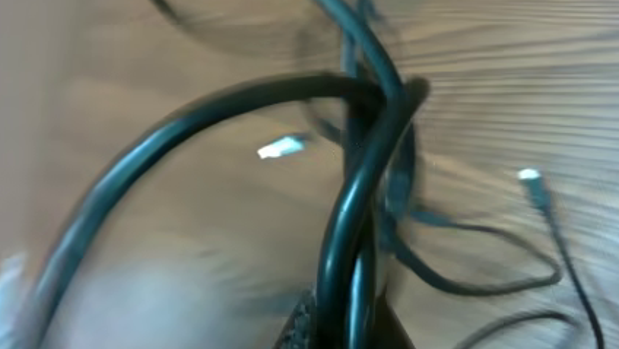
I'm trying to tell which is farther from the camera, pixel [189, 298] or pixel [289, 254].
pixel [189, 298]
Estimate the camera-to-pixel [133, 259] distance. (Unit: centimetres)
65.5
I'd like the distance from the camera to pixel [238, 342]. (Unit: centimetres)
51.6
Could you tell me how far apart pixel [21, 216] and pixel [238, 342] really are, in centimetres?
55.6
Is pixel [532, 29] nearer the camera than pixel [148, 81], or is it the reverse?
pixel [532, 29]
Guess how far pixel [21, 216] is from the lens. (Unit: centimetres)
86.8
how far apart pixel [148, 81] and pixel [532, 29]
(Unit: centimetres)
52.9
